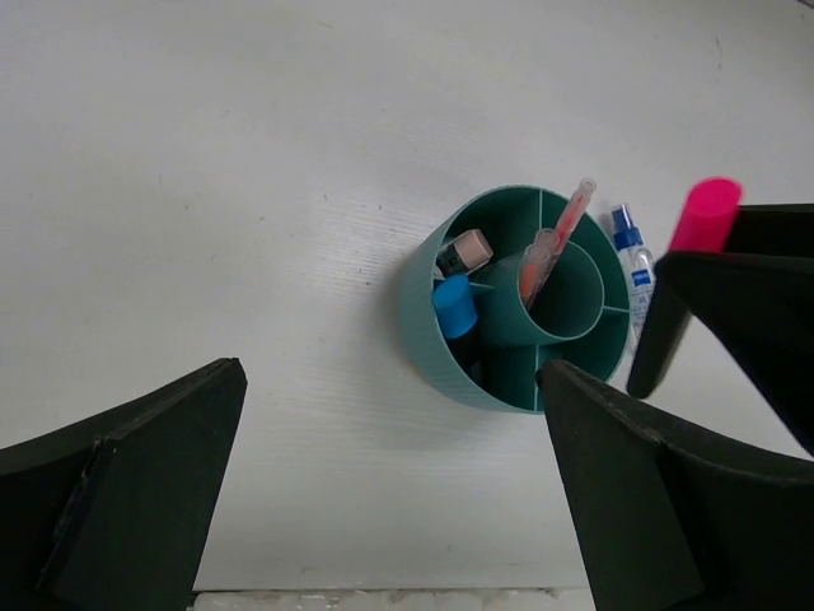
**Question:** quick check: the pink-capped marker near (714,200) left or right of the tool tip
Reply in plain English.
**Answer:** Right, as far as I can tell.

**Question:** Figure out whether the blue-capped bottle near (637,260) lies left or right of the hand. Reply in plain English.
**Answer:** It's right for the blue-capped bottle near (637,260).

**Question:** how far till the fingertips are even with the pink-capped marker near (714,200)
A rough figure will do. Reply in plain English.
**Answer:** Roughly 48 mm ahead of the tips.

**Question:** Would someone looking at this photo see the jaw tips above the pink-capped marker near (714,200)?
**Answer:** No.

